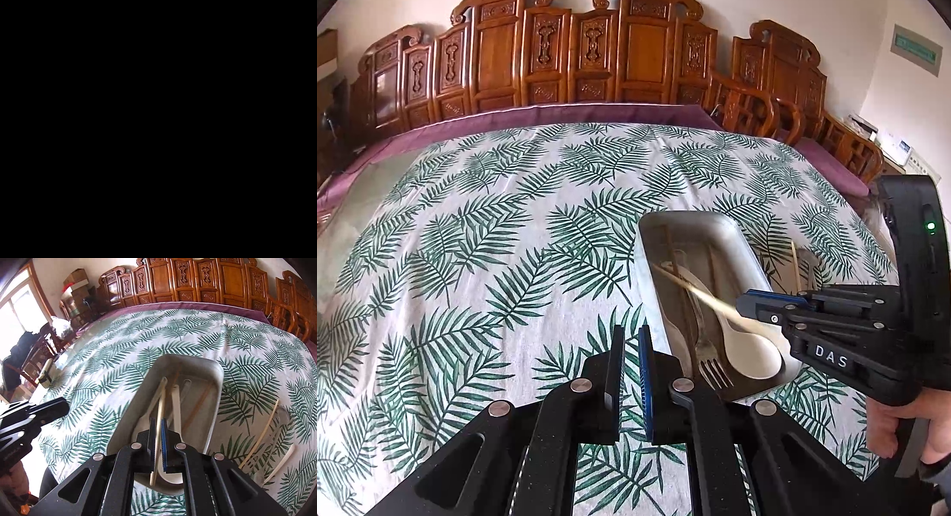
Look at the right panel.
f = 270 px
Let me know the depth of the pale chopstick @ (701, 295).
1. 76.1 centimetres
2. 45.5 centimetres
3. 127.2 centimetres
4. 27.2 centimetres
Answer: 4. 27.2 centimetres
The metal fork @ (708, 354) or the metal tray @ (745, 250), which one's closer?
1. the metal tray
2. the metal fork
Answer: 2. the metal fork
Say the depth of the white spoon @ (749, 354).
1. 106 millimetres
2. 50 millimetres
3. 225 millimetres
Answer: 3. 225 millimetres
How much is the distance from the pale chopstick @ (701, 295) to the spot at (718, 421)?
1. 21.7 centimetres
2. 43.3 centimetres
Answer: 1. 21.7 centimetres
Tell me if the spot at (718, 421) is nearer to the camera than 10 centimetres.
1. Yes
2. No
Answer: 1. Yes
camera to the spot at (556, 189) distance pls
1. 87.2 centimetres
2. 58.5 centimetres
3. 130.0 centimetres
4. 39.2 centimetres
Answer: 4. 39.2 centimetres
